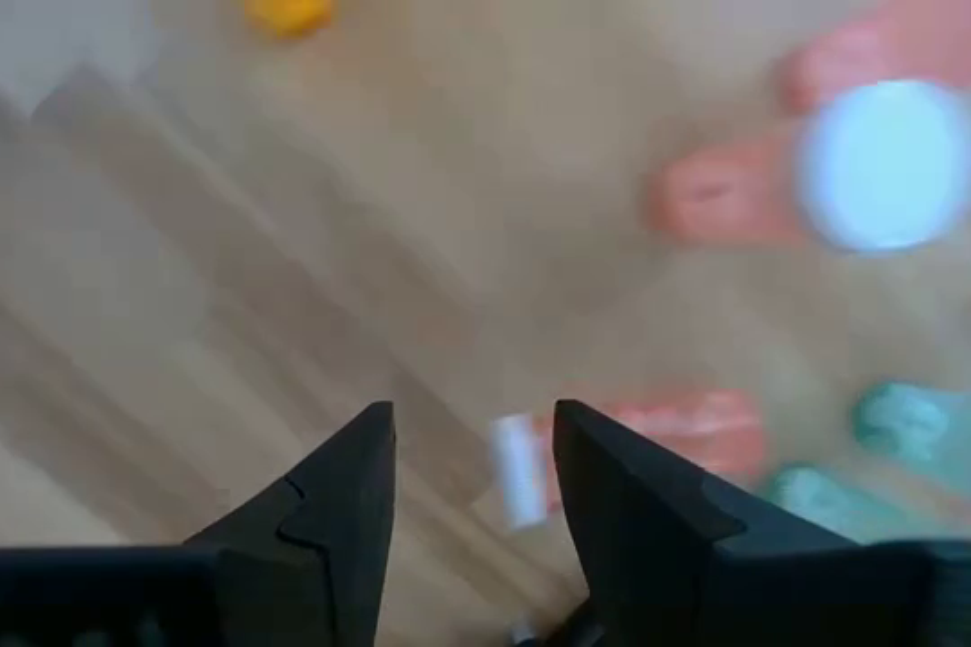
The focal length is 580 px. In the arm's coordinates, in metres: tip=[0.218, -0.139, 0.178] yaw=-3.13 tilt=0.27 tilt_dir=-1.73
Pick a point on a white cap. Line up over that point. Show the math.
White cap: pixel (890, 164)
Going straight down, the gripper lands at: (434, 327)
Error right in the image ~ 0.059 m
Error up in the image ~ 0.044 m
Image right, in the arm's axes = (cos(yaw), sin(yaw)) = (cos(-3.13), sin(-3.13)) = (-1.000, -0.012)
Image up, in the arm's axes = (-sin(yaw), cos(yaw)) = (0.012, -1.000)
Move = error right * image right + error up * image up = 0.059 * (-1.000, -0.012) + 0.044 * (0.012, -1.000) = (-0.058, -0.045) m
Goal = tip + move = (0.218, -0.139) + (-0.058, -0.045) = (0.160, -0.184) m
Distance to move = sqrt((-0.058)**2 + (-0.045)**2) = 0.073 m
Already lined up (within 0.02 m)? 0.073 >= 0.02, so no
